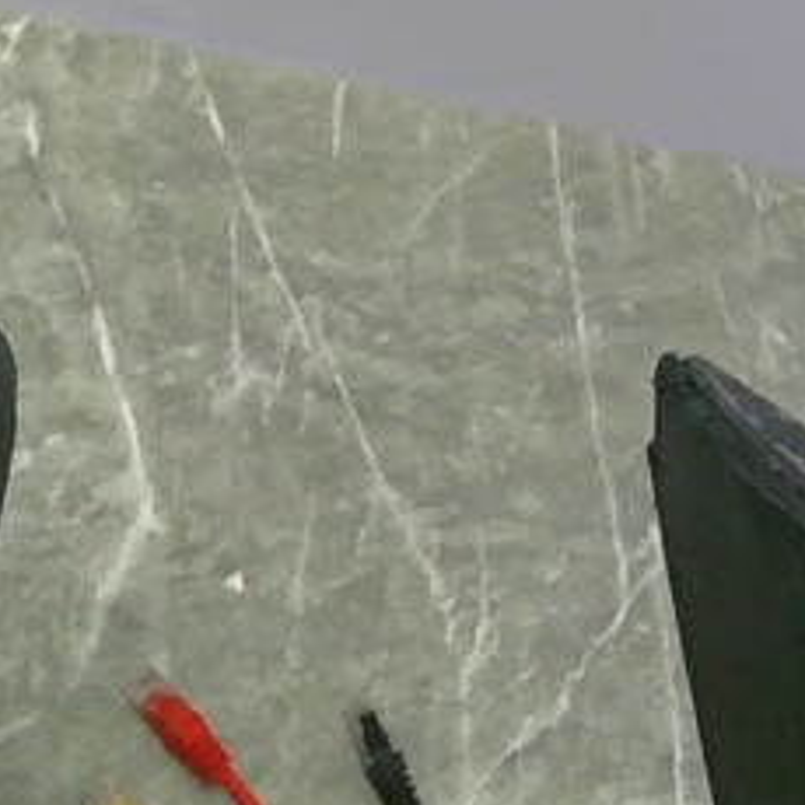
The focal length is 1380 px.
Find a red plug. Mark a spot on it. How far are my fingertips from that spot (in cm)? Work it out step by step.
Where the fingertips would meet: pixel (329, 378), depth: about 14.9 cm
Red plug: pixel (183, 729), depth: about 46.6 cm
Forward = object depth - fingertip depth = 46.6 - 14.9 = 31.7 cm
Right of the fingertips: about -6.2 cm
Down from the fingertips: about 15.8 cm
Straight-line distance = sqrt(forward^2 + right^2 + down^2) = sqrt(31.7^2 + (-6.2)^2 + 15.8^2) = 36.0 cm
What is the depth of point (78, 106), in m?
0.636
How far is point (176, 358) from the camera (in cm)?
57.4
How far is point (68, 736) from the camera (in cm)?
45.3
